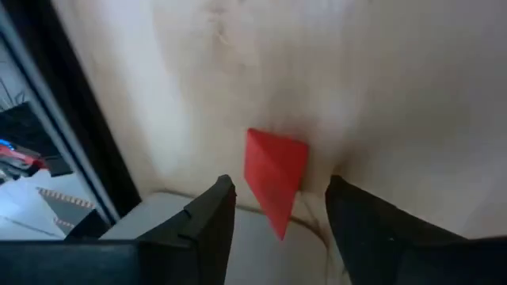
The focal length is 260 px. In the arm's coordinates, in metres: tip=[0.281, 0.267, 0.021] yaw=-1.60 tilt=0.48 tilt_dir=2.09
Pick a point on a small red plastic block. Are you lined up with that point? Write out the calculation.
Small red plastic block: pixel (275, 180)
Where the gripper would land: (279, 189)
Error right in the picture ≈ -0.002 m
Error up in the picture ≈ 0.006 m
Picture right, in the arm's axes = (cos(yaw), sin(yaw)) = (cos(-1.60), sin(-1.60)) = (-0.029, -1.000)
Picture up, in the arm's axes = (-sin(yaw), cos(yaw)) = (1.000, -0.029)
Move = error right × picture right + error up × picture up = -0.002 × (-0.029, -1.000) + 0.006 × (1.000, -0.029) = (0.006, 0.002) m
New position = tip + move = (0.281, 0.267) + (0.006, 0.002) = (0.287, 0.269) m
Distance to move = √(0.006² + 0.002²) = 0.006 m
Lined up (within 0.02 m)? 0.006 < 0.02, so yes
